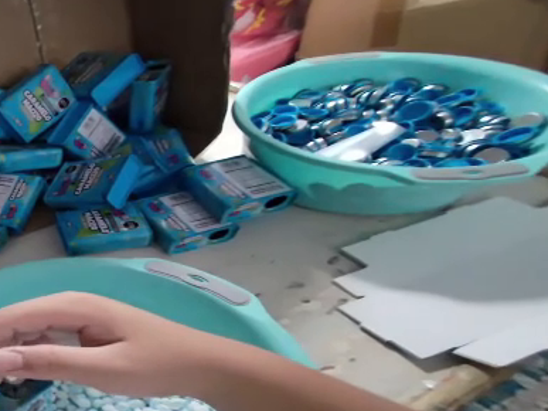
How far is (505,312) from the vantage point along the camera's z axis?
59.3cm

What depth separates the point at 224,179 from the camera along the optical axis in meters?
0.602

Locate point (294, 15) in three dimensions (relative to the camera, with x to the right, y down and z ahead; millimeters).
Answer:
(24, -660, 1622)

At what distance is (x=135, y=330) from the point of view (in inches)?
8.56

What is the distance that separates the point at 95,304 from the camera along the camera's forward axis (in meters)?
0.218

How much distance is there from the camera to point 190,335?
237mm

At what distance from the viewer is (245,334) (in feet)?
1.240

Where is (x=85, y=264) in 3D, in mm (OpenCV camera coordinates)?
(-131, 58, 386)

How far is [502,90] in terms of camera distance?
788mm

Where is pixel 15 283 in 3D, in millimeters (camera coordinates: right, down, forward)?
(-181, 76, 347)

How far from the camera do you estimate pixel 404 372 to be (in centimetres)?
51.1

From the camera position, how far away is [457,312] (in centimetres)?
58.4
